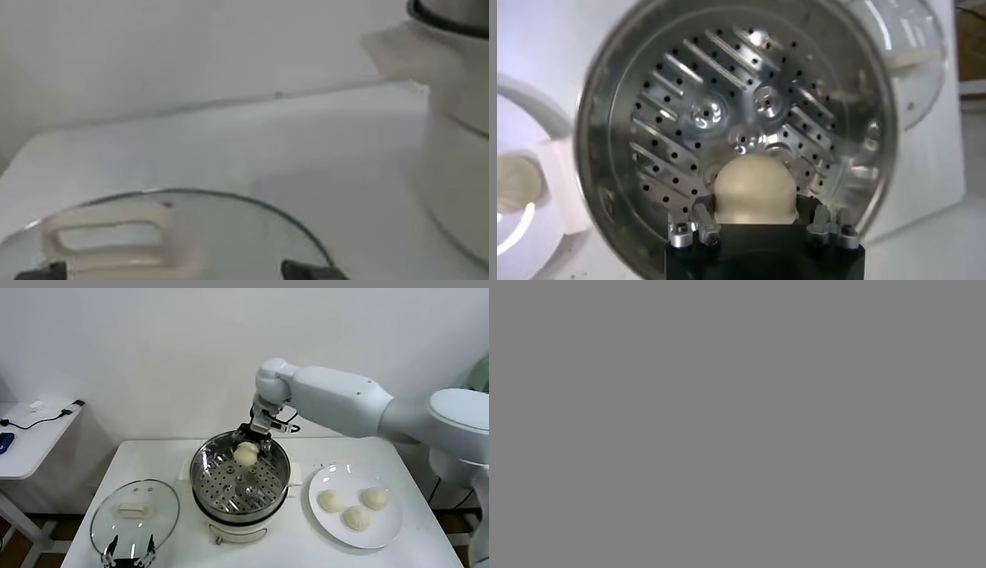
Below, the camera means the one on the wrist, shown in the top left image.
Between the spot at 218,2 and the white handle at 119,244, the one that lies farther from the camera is the spot at 218,2.
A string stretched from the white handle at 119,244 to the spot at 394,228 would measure 0.197 meters.
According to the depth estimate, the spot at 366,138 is 0.552 meters from the camera.
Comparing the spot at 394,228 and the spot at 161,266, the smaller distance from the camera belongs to the spot at 161,266.
